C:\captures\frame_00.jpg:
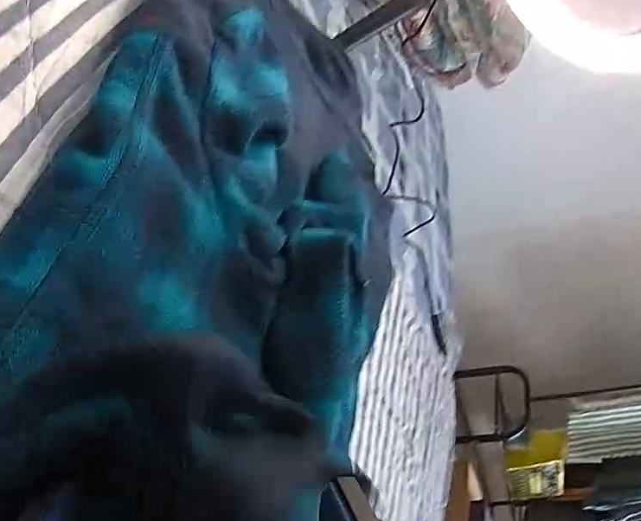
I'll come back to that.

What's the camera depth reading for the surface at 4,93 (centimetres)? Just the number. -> 17.4
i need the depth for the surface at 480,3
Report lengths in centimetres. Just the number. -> 91.1
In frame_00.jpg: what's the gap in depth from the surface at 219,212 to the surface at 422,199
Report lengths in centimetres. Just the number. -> 63.6
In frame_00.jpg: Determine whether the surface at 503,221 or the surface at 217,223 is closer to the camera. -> surface at 217,223
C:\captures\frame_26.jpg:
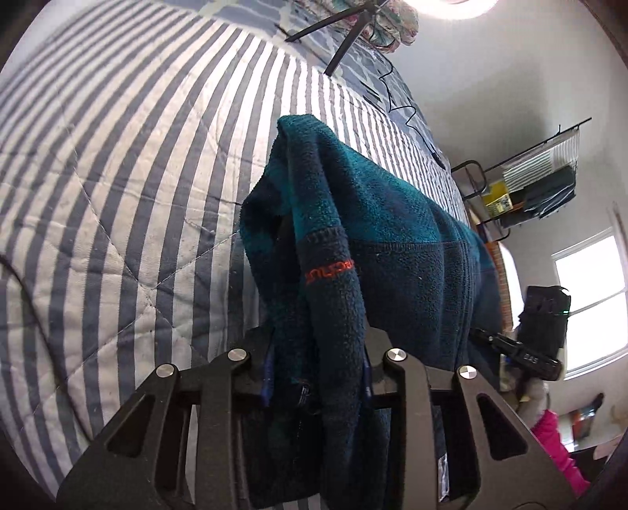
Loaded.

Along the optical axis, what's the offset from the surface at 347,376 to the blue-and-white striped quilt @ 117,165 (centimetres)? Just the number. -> 2.9
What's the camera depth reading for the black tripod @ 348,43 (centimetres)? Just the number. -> 30.9
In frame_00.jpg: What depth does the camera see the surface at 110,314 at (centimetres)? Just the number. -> 16.0
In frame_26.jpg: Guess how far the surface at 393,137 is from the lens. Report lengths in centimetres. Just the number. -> 42.9
